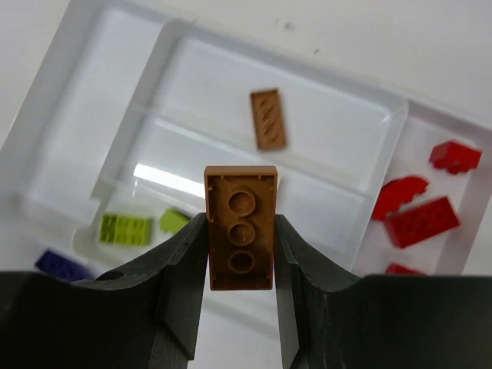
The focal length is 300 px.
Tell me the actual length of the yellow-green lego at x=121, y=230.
About 5.2 cm
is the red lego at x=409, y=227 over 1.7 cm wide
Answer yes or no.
Yes
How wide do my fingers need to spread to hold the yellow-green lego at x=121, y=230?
About 2.8 cm
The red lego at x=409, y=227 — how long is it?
About 6.6 cm
